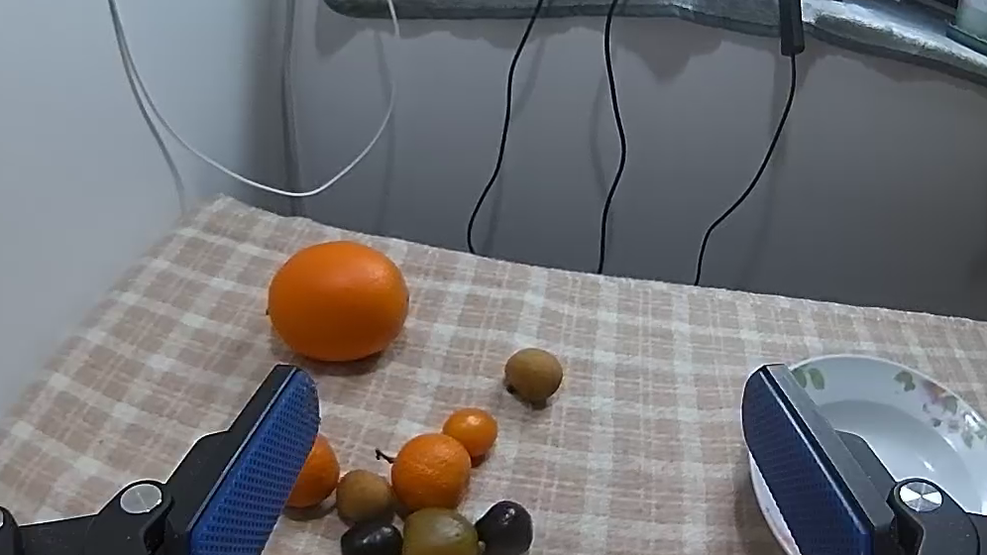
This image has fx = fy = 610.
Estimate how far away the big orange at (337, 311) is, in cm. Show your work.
True size ≈ 6.4 cm
Edges: (337, 241), (337, 361)
Size in the image = 361 - 241 = 120 px
Distance from the camera = focal length · true size / size in the image = 610 · 6.4 / 120 = 32.5 cm
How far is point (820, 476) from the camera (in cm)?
7.8
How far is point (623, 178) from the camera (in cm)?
58.8
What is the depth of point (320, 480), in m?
0.229
